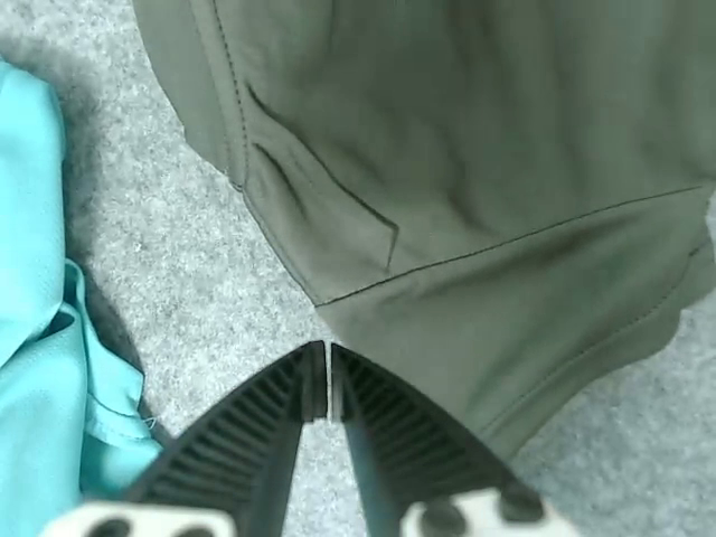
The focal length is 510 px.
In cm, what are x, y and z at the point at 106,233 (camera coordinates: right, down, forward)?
(-8.0, -1.0, 16.9)

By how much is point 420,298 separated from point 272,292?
1.96 inches

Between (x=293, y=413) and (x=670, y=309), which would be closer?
(x=293, y=413)

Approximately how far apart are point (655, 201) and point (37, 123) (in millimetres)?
194

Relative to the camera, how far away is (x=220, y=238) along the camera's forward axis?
0.166 metres

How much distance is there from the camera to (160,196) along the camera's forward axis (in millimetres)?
163

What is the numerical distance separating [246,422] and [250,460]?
1.1cm

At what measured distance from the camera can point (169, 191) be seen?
163mm

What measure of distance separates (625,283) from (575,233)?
0.027 m

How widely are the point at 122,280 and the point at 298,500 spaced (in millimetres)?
102

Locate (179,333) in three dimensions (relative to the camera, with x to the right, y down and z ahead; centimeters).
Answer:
(-5.8, 2.5, 17.7)

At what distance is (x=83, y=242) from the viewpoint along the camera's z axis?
0.170m

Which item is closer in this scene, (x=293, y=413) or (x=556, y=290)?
(x=293, y=413)

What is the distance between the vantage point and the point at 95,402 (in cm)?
17.1

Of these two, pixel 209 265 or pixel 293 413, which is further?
pixel 209 265

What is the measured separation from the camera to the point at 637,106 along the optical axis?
0.552ft

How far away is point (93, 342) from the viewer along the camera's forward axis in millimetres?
166

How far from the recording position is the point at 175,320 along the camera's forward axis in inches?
6.91

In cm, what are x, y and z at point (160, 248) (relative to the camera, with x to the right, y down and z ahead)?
(-6.2, -0.4, 16.8)

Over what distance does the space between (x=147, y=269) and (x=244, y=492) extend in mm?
108

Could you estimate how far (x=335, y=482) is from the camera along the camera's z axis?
0.613ft
